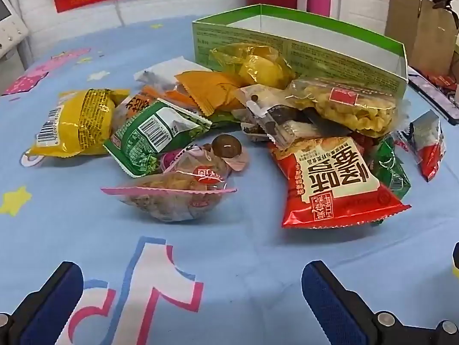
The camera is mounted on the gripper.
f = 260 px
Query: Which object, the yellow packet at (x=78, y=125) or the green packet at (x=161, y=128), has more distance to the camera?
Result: The yellow packet is deeper.
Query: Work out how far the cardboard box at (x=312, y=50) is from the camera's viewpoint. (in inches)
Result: 9.3 in or so.
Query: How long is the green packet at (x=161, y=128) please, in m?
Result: Roughly 0.065 m.
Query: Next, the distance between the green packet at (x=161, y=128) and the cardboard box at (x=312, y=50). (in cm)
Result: Roughly 19.3 cm.
